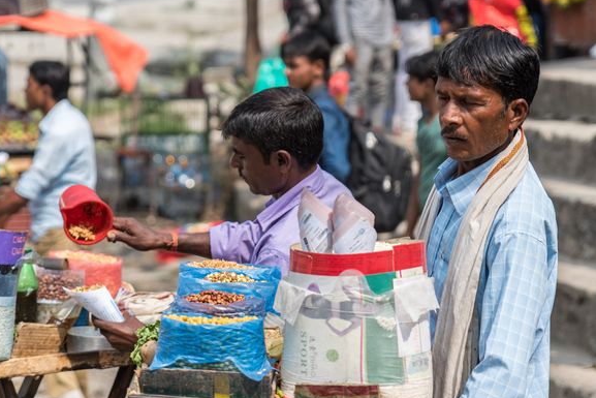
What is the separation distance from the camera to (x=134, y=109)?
1072 centimetres

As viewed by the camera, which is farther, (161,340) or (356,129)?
(356,129)

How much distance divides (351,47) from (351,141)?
15.5 ft

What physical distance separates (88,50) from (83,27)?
153cm

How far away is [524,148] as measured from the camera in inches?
120

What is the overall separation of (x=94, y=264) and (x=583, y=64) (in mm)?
5696

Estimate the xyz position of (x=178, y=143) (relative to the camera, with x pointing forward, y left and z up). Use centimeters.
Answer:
(1051, 95, 44)

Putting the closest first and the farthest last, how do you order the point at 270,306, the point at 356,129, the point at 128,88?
the point at 270,306 < the point at 356,129 < the point at 128,88

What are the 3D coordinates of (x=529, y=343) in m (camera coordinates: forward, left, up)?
(2.88, -0.50, -0.31)

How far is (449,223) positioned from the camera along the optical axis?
313cm

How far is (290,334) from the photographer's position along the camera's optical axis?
300 centimetres

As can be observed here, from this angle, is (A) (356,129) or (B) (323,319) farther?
(A) (356,129)

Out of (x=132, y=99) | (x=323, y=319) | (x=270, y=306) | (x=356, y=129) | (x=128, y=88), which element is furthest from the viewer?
(x=132, y=99)

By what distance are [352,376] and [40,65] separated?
12.8ft

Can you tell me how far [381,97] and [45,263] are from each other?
23.2ft

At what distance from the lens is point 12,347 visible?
12.4ft

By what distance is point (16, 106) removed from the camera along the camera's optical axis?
8.21 meters

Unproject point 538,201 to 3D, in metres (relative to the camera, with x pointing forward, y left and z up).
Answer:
(2.98, -0.54, 0.00)

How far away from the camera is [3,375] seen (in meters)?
3.67

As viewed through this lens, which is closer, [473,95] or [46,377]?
[473,95]

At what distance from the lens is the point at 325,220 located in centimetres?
305

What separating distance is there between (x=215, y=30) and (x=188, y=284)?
17918 mm

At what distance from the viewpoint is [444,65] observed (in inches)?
119
